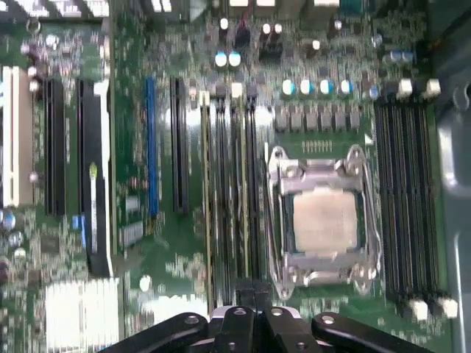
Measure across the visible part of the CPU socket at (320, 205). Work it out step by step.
Actual span ≈ 8.5 cm
Edges: (317, 158), (326, 284)
Apparent span = √((326 − 317)² + (284 − 158)²) = 126 px
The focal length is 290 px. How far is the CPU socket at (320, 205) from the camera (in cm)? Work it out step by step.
Distance = focal length × actual span / apparent span = 290 × 8.5 / 126 = 19.6 cm
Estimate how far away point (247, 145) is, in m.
0.20
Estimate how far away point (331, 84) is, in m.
0.21
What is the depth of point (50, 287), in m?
0.18
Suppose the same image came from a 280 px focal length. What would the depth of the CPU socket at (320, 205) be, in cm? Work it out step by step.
Distance = focal length × actual span / apparent span = 280 × 8.5 / 126 = 18.9 cm
